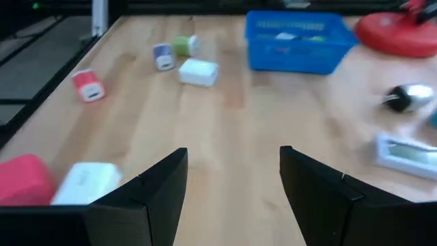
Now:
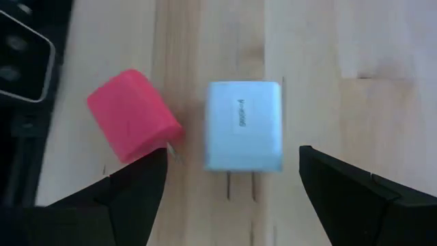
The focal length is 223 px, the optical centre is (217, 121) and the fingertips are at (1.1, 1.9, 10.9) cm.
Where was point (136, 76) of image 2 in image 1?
[33, 158]
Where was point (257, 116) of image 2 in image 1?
[91, 180]
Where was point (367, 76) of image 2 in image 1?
[192, 167]
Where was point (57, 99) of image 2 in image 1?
out of view
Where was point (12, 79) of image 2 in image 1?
out of view
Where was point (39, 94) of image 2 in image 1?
out of view
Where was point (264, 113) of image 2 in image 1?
[96, 179]
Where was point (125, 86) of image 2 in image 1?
[20, 162]
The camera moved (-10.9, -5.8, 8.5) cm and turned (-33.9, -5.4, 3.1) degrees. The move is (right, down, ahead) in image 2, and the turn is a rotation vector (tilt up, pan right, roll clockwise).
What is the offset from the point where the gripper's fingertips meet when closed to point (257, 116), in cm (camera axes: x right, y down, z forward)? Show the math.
In image 1: (91, 180)
Lens distortion: small
With the camera's turn undone = (91, 180) rotated by (33.9, 5.4, -3.1) degrees = (116, 50)
Parallax in x = 116 - 257 = -141 px
Pixels from centre = 116 - 217 = -101 px
Depth = (focal length * move right - pixels from centre * move ahead) / parallax = (223 * (-10.9) - (-101) * 8.5) / (-141) = (-2430.7 - (-858.5)) / (-141) = -1572.2 / (-141) = 11.2 cm
Right of the camera = (x - centre x) * depth / focal length = (257 - 217) * 11.2 / 223 = 2.0 cm
Down from the camera = (y - centre y) * depth / focal length = (116 - 121) * 11.2 / 223 = -0.3 cm
From the fingertips = (right, down, depth) - fingertips = (2.0, -0.3, 11.2) - (1.1, 1.9, 10.9) = (0.9, -2.2, 0.3) cm
Between the fingers? no
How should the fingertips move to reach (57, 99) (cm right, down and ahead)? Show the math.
In image 1: out of view, so can't triangulate
Estimated depth ~ 15.2 cm
Right of the camera = (x - centre x) * depth / focal length = (57 - 217) * 15.2 / 223 = -10.9 cm
Down from the camera = (y - centre y) * depth / focal length = (99 - 121) * 15.2 / 223 = -1.5 cm
From the fingertips = (right, down, depth) - fingertips = (-10.9, -1.5, 15.2) - (1.1, 1.9, 10.9) = (-12.0, -3.4, 4.3) cm
Between the fingers? no
